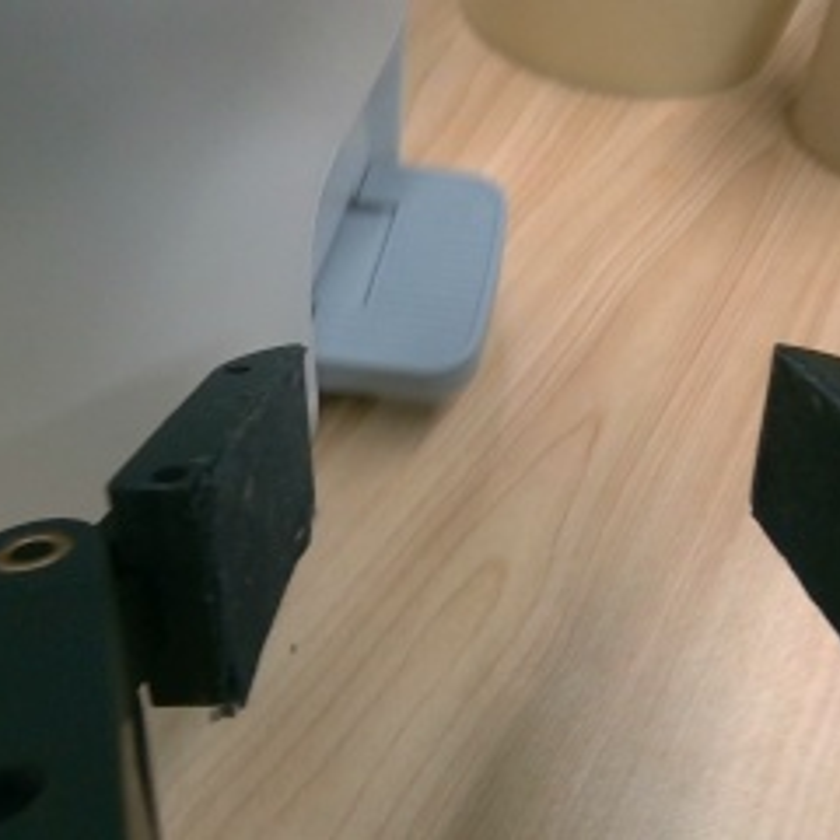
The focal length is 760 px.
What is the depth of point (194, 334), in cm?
12.5
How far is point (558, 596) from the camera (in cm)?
16.7
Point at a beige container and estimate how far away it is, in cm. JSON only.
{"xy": [649, 47], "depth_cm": 26.8}
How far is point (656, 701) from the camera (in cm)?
15.5
